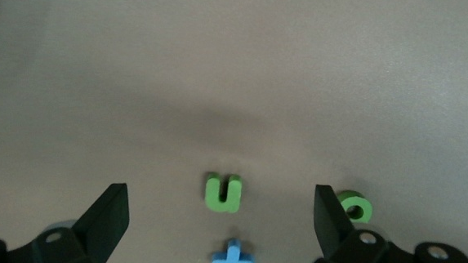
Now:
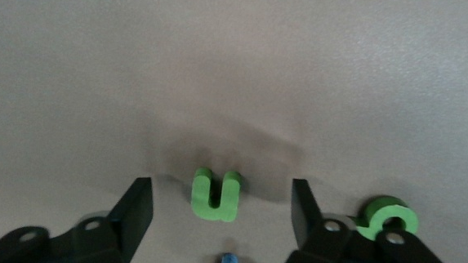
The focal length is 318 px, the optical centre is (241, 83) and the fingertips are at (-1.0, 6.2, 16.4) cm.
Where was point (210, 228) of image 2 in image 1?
[219, 218]
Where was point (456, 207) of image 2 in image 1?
[401, 197]
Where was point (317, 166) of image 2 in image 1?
[297, 169]
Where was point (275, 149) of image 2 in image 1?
[266, 158]
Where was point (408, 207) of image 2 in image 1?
[365, 198]
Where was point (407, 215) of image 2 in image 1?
[364, 204]
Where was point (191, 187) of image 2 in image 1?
[205, 187]
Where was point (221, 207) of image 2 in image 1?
[227, 202]
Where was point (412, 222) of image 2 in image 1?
[368, 209]
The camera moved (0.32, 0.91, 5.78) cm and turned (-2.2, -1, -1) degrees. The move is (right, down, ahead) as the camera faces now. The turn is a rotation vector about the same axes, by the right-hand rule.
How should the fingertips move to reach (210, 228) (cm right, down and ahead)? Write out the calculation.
Same point in image 1: (219, 218)
Lens distortion: small
Without the rotation = (219, 218) rotated by (2.2, 1, 1) degrees = (223, 203)
Shift in y = 203 − 228 = -25 px
Pixels from centre = 203 − 83 = 120 px
Depth = (focal length × move down − pixels from centre × move ahead) / shift = (318 × 0.91 − 120 × 5.78) / (-25) = (289.38 − 693.6) / (-25) = -404.22 / (-25) = 16.2 cm
Right of the camera = (x − centre x) × depth / focal length = (210 − 241) × 16.2 / 318 = -1.6 cm
Down from the camera = (y − centre y) × depth / focal length = (228 − 83) × 16.2 / 318 = 7.4 cm
Offset = (right, down, depth) − fingertips = (-1.6, 7.4, 16.2) − (-1.0, 6.2, 16.4) = (-0.6, 1.2, -0.2) cm
Between the fingers? maybe
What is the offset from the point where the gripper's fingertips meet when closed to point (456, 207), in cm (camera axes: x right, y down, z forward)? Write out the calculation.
Same point in image 1: (401, 197)
Lens distortion: small
Without the rotation = (401, 197) rotated by (2.2, 1, 1) degrees = (404, 187)
Shift in x = 404 − 456 = -52 px
Pixels from centre = 404 − 241 = 163 px
Depth = (focal length × move right − pixels from centre × move ahead) / shift = (318 × 0.32 − 163 × 5.78) / (-52) = (101.76 − 942.14) / (-52) = -840.38 / (-52) = 16.2 cm
Right of the camera ≈ 11.2 cm
Down from the camera ≈ 6.4 cm
Offset = (right, down, depth) − fingertips = (11.2, 6.4, 16.2) − (-1.0, 6.2, 16.4) = (12.2, 0.2, -0.2) cm
Between the fingers? no
